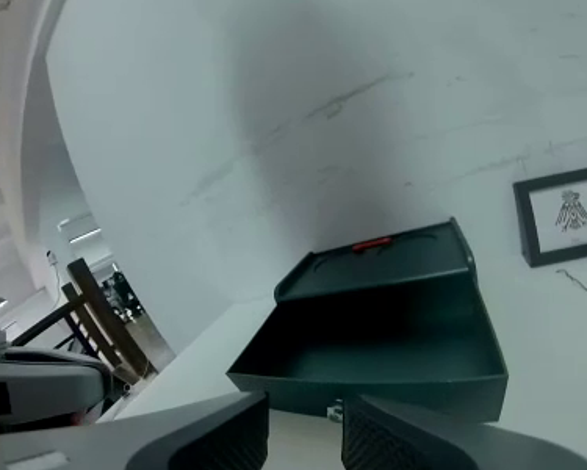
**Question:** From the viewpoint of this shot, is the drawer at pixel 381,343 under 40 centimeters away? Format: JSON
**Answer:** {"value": true}

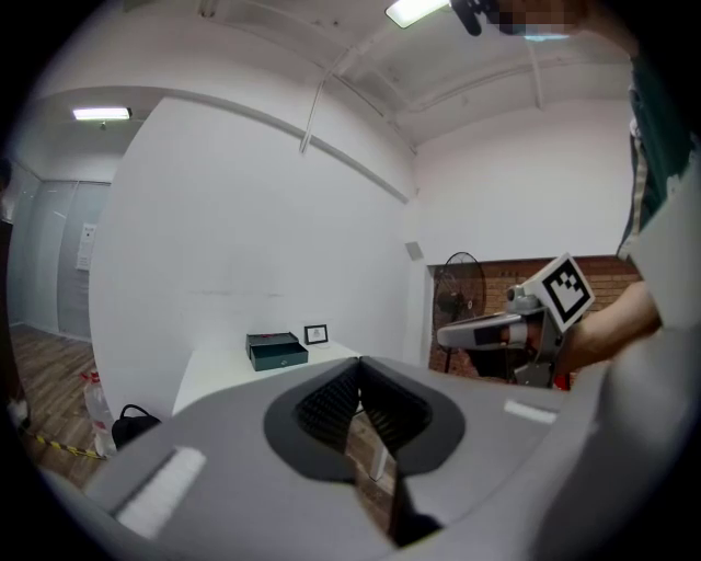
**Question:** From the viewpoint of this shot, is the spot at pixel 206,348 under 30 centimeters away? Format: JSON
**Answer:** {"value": false}

